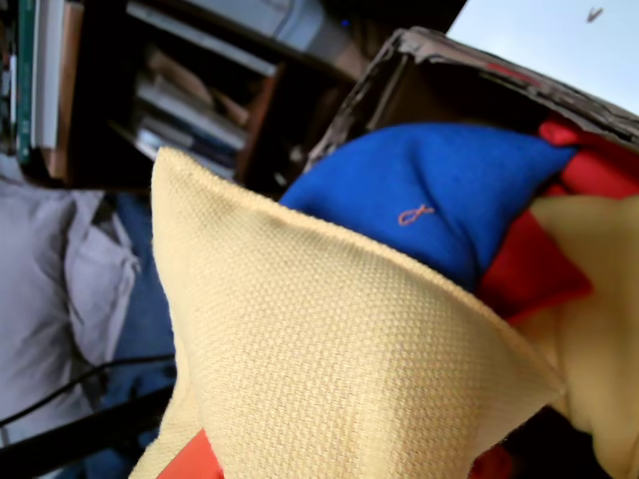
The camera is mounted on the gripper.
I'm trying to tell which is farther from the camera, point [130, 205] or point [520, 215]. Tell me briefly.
Point [130, 205], it's more distant.
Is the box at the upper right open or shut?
Open at the top
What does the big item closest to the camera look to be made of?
Coarse woven fabric
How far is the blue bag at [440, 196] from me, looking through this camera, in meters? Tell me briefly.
0.096 m.
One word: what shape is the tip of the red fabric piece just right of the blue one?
Triangular
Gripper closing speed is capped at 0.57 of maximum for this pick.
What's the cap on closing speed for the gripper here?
It's capped at 0.57 of maximum.
